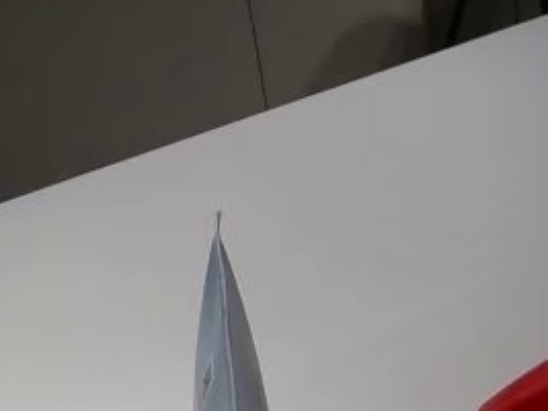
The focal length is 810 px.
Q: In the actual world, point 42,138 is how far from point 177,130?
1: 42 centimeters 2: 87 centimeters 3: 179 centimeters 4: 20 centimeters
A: 1
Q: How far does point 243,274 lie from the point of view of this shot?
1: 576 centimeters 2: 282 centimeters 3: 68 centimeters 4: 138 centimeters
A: 3
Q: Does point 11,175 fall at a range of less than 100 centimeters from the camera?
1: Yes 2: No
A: 2
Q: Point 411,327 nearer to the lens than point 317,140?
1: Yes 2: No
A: 1
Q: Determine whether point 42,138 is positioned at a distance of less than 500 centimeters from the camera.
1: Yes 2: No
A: 1
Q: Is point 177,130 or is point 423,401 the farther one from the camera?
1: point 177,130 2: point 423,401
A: 1
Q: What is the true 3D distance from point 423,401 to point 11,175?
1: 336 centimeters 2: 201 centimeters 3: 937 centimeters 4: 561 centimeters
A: 2
